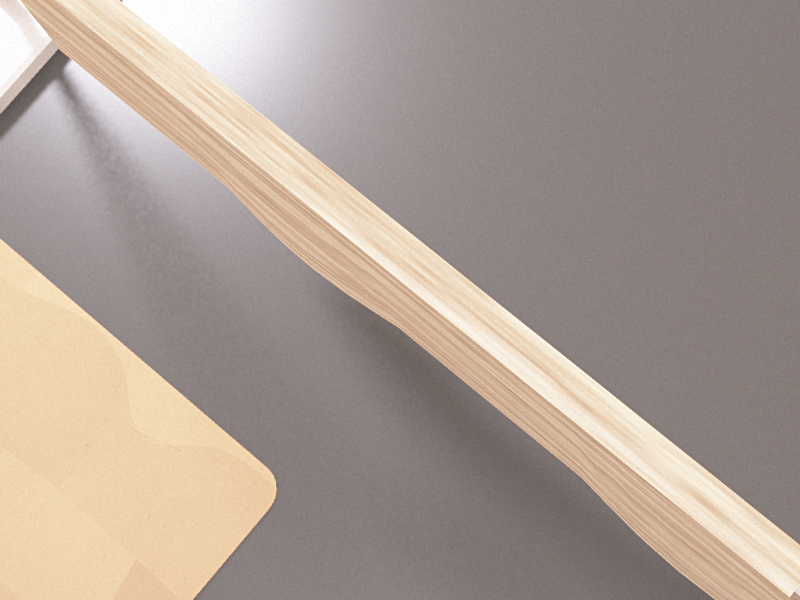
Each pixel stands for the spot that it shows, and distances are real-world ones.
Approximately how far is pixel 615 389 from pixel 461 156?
10.9 centimetres

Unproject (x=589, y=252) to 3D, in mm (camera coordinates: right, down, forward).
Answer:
(70, -18, 766)

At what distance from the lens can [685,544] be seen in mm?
535

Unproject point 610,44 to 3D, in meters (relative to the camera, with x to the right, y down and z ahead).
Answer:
(0.080, -0.097, 0.788)

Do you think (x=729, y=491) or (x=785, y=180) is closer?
(x=729, y=491)

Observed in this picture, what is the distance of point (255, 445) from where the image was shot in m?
0.774

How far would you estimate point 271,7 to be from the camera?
824mm

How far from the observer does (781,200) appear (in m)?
0.756

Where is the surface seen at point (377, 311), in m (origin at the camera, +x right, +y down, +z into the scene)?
(-0.007, 0.003, 0.620)

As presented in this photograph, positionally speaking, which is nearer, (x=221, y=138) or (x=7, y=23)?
(x=221, y=138)

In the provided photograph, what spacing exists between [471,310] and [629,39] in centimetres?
29.5

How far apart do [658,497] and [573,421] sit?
28 mm

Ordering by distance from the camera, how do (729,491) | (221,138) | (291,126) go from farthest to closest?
(291,126), (221,138), (729,491)

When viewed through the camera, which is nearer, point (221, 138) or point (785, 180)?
point (221, 138)

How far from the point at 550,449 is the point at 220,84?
14.2cm

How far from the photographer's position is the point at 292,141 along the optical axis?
1.786ft

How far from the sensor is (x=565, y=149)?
30.70 inches

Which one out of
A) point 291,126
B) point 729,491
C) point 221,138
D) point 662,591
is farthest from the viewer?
point 291,126

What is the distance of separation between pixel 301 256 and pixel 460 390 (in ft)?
0.490

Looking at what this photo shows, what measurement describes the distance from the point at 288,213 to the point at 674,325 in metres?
0.221

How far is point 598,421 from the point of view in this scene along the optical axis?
0.504 m

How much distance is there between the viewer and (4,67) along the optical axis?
828 mm

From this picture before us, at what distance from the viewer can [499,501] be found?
2.452ft
